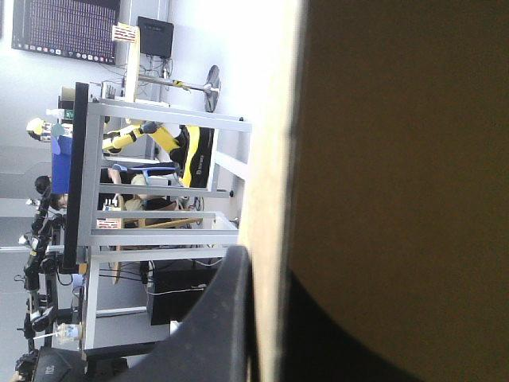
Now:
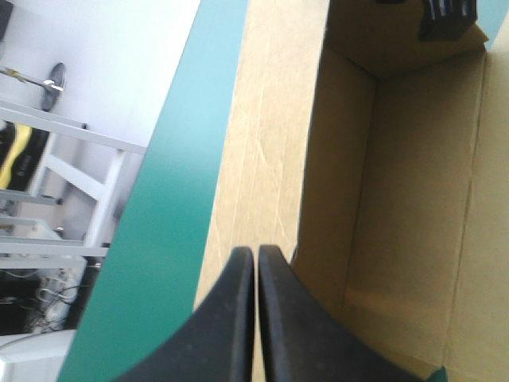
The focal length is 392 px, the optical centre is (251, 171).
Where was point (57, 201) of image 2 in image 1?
[230, 194]
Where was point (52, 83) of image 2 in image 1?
[210, 86]
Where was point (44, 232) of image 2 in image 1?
[223, 223]
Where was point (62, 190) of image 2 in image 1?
[232, 183]
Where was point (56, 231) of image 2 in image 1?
[233, 222]
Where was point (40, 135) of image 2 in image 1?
[209, 135]
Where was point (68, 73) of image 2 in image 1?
[221, 73]
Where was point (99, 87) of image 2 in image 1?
[247, 78]
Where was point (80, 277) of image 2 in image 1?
hidden
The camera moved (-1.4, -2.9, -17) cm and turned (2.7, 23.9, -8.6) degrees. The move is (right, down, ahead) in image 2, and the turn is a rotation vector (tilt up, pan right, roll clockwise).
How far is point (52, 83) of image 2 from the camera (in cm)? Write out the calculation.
Match in image 1: (210, 86)
Lens distortion: small
Without the rotation = (210, 86) rotated by (-2.7, -23.9, 8.6) degrees = (43, 76)
Shift in x = 43 - 52 = -9 px, too small to triangulate
Depth by eye ≈ 340.4 cm
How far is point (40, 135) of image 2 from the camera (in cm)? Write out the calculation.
Match in image 1: (209, 135)
Lens distortion: small
Without the rotation = (209, 135) rotated by (-2.7, -23.9, 8.6) degrees = (32, 130)
Shift in x = 32 - 40 = -8 px, too small to triangulate
Depth by eye ≈ 321.0 cm
